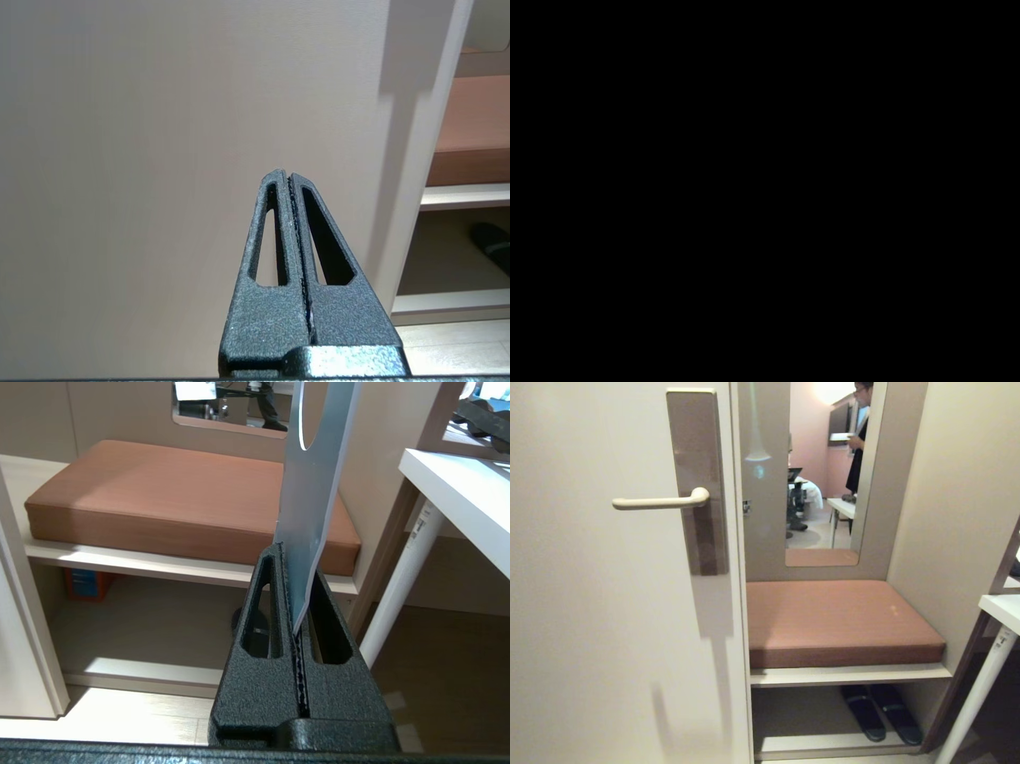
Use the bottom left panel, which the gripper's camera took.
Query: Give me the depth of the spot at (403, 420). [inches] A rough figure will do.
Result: 24 inches or so.
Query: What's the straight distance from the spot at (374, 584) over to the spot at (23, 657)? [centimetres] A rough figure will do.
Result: Close to 74 centimetres.
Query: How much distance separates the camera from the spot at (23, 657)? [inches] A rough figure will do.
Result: Around 28 inches.
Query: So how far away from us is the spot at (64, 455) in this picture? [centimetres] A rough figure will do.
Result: 105 centimetres.
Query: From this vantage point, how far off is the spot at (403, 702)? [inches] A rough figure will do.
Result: Approximately 41 inches.
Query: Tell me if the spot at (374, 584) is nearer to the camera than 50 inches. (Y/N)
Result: Y
